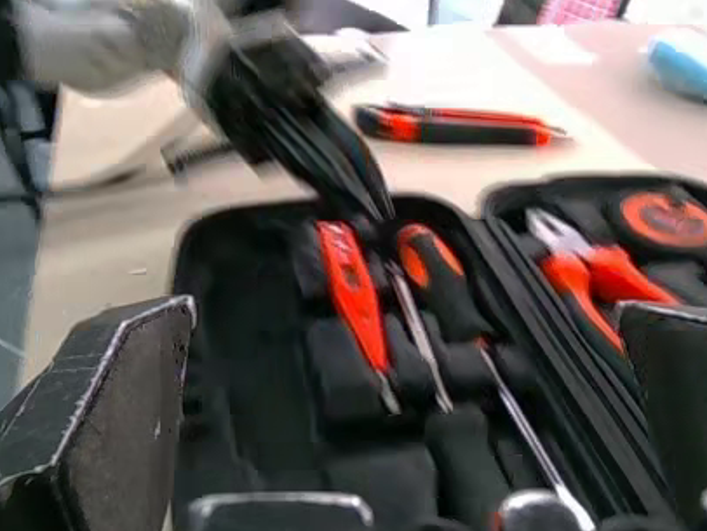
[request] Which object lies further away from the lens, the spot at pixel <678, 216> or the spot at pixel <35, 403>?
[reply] That's the spot at pixel <678, 216>.
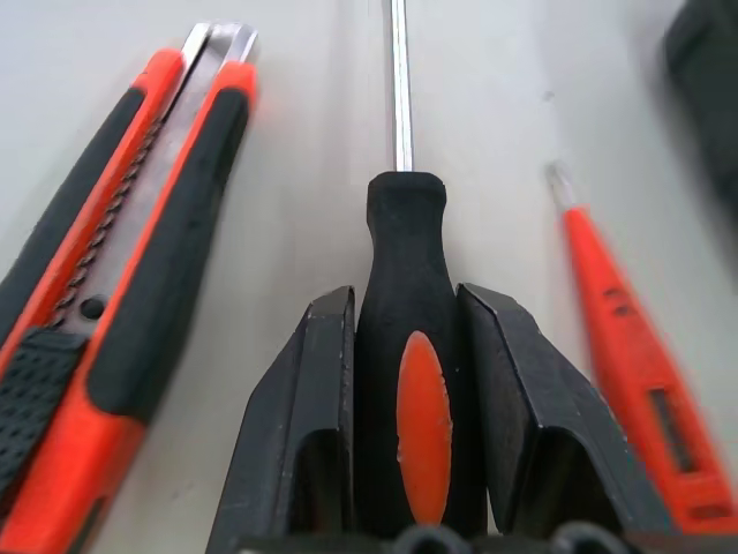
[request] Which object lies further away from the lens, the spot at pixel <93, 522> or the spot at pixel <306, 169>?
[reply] That's the spot at pixel <306, 169>.
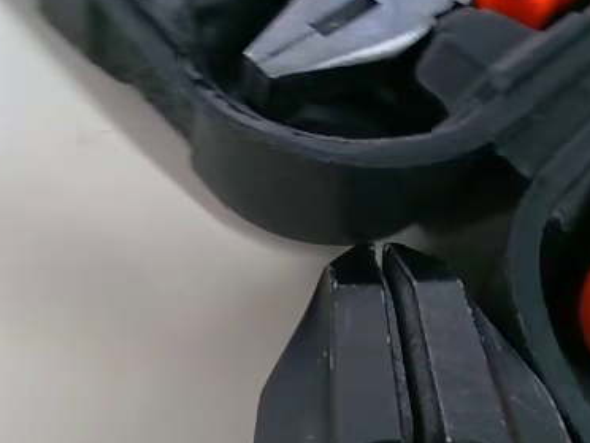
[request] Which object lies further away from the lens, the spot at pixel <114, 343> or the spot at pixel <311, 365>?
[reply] That's the spot at pixel <114, 343>.
